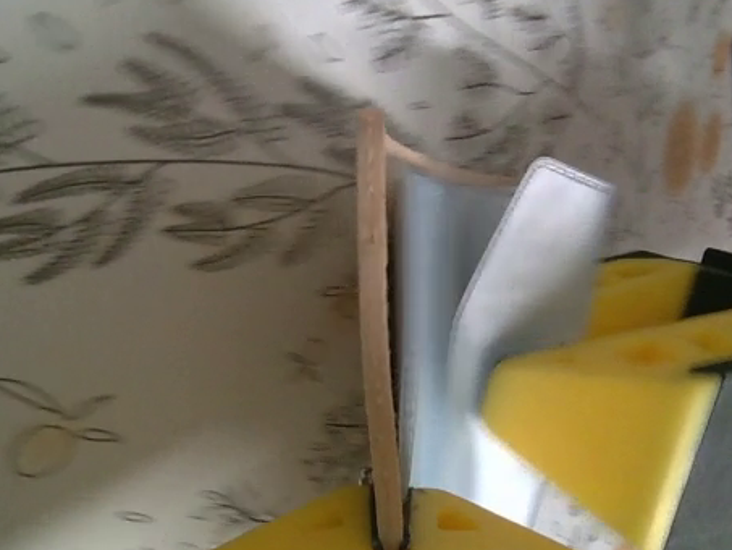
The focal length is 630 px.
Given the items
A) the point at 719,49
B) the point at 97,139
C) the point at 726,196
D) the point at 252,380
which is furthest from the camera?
the point at 726,196

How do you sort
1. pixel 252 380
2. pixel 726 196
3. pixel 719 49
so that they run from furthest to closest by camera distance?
pixel 726 196
pixel 719 49
pixel 252 380

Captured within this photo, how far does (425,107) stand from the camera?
14.0cm

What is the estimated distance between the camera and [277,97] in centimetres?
11.1

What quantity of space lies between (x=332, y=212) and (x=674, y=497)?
8.0 centimetres

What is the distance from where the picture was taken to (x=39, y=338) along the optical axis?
8.9 centimetres

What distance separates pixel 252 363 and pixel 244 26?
0.192 ft

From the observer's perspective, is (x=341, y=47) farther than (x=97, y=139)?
Yes

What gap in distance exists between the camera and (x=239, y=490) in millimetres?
120

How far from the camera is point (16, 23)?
0.264 ft

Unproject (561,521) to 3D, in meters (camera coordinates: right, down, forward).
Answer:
(0.076, 0.095, 0.239)

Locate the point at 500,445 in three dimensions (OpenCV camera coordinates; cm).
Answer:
(2.9, 3.6, 13.3)

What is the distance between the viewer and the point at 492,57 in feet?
0.51

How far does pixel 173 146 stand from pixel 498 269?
0.06m

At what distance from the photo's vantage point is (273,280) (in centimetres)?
11.7

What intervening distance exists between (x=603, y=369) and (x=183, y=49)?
0.09 metres

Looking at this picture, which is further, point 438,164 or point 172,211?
point 438,164

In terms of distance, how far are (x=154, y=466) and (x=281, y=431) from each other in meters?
0.03

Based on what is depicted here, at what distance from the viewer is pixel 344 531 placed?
0.08 metres

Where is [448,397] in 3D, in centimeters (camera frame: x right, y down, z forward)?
(1.6, 2.4, 12.2)

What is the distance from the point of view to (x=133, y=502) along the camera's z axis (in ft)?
0.34

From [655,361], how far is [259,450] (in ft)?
0.25

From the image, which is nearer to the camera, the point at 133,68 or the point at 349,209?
the point at 133,68
